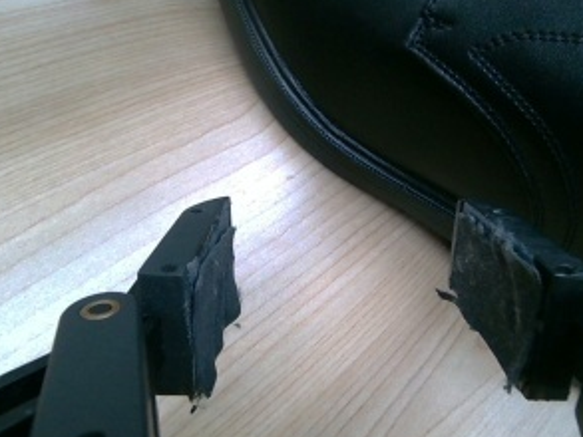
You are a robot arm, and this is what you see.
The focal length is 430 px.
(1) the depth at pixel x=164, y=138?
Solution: 15.8 centimeters.
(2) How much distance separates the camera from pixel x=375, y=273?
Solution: 15.9 centimeters.
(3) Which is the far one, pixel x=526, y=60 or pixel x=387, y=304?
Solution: Pixel x=387, y=304.
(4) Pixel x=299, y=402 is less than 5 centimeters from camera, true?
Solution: No.
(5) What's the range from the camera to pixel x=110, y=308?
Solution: 7.1 centimeters.
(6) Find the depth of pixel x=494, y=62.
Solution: 11.9 centimeters.
